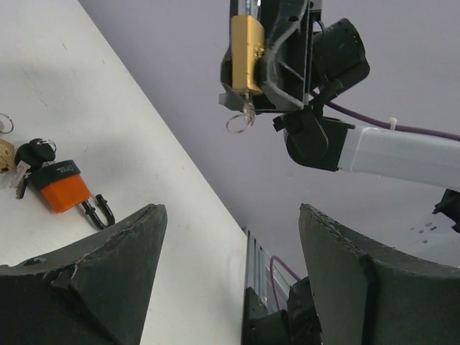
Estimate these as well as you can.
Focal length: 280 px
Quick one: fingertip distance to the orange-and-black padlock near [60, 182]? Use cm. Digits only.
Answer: 18.3
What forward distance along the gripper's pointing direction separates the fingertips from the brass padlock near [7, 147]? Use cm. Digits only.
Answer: 8.3
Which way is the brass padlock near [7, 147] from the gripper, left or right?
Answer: left
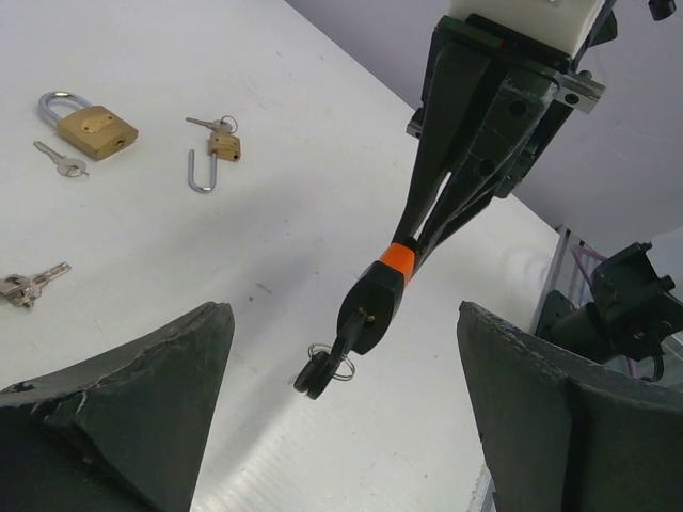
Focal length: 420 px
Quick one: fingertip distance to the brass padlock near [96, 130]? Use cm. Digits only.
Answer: 31.0
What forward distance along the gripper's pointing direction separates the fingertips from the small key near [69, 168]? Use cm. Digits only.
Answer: 18.3
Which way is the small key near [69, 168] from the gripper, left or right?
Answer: left
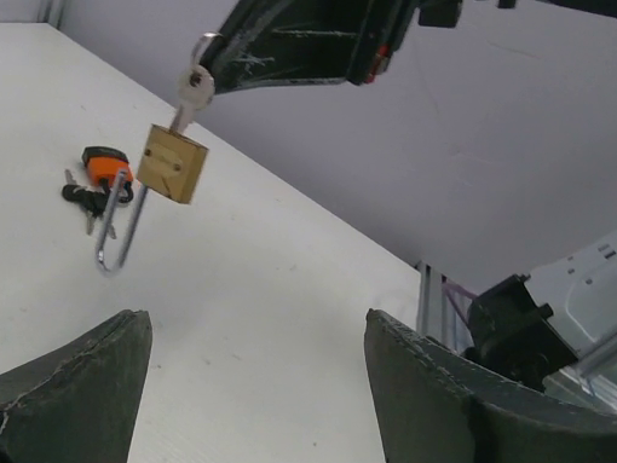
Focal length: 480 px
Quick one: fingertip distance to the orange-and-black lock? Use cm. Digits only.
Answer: 39.1
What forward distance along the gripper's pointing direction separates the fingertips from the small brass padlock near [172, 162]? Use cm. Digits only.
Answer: 7.9
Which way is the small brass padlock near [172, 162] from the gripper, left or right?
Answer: left
